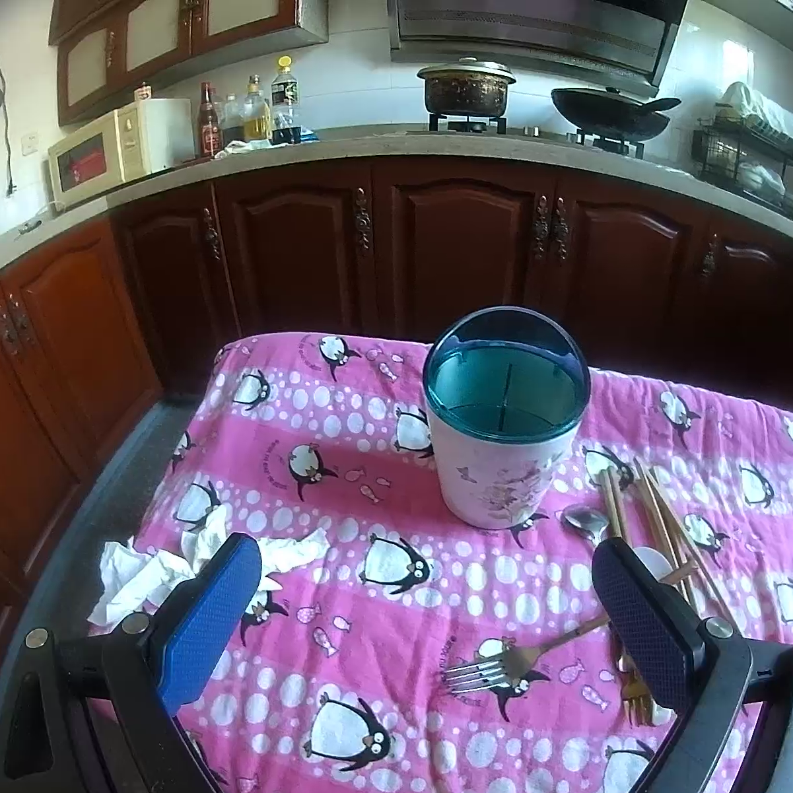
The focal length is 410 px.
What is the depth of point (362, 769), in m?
0.182
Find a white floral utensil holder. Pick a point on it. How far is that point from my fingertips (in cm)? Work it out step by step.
Where the fingertips would meet: pixel (424, 538), depth ≈ 13.1 cm
White floral utensil holder: pixel (504, 441), depth ≈ 24.7 cm
Ahead = object depth - fingertip depth = 24.7 - 13.1 = 11.6 cm
Right of the fingertips ≈ 4.9 cm
Down from the fingertips ≈ -2.9 cm
Total distance = √(ahead² + right² + down²) = √(11.6² + 4.9² + (-2.9)²) = 12.9 cm
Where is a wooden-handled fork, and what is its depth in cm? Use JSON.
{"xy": [498, 668], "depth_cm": 23.8}
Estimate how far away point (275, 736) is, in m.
0.193
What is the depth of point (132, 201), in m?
0.763
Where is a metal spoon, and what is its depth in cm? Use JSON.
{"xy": [587, 522], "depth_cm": 32.7}
